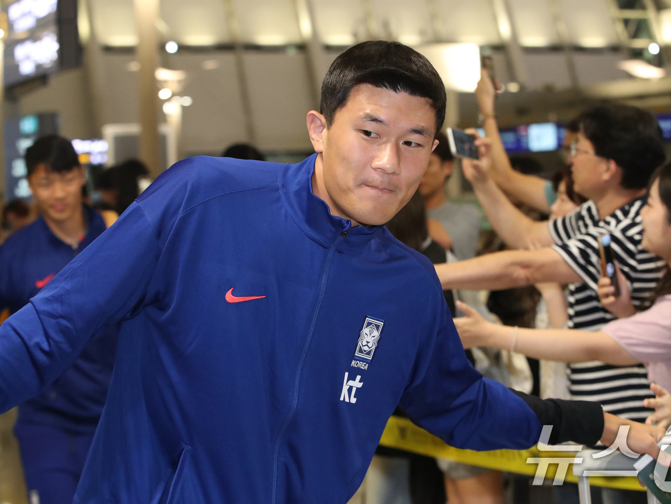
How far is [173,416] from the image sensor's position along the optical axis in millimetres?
1643

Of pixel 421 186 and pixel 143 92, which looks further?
pixel 143 92

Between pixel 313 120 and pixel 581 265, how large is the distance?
1617 mm

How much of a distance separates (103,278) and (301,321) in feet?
1.36

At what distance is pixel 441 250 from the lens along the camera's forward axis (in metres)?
3.50

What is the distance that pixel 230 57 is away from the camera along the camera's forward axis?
19.9 meters

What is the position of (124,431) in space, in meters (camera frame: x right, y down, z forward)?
(-0.46, 0.39, 1.69)

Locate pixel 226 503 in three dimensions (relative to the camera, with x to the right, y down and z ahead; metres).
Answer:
(-0.23, 0.53, 1.65)

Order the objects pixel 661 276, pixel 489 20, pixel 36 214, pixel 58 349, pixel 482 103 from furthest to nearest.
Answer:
pixel 489 20, pixel 36 214, pixel 482 103, pixel 661 276, pixel 58 349

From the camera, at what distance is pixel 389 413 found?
1851 millimetres

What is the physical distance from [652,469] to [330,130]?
133 centimetres

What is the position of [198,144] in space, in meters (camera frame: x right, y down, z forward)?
(-3.40, -2.69, 19.55)

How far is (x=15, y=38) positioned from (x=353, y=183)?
816 cm

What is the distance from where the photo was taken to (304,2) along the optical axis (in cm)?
2008

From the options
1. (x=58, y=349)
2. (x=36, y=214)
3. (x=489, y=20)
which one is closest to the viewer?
(x=58, y=349)

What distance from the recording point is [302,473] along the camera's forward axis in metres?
1.72

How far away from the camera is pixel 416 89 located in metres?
1.62

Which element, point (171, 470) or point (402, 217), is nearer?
point (171, 470)

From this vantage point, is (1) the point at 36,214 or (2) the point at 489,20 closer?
(1) the point at 36,214

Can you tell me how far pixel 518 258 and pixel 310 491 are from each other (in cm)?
161

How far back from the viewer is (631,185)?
3317mm

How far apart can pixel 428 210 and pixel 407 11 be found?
56.6 feet

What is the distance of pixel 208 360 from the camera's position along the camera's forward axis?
1.63 m
